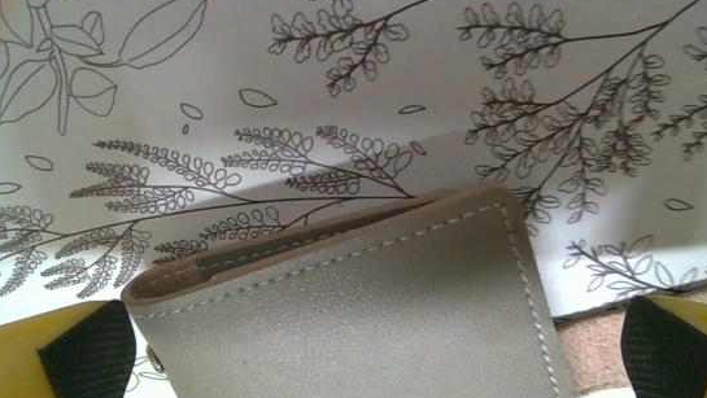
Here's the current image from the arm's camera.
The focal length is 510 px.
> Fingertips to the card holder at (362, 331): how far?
Approximately 0.2 in.
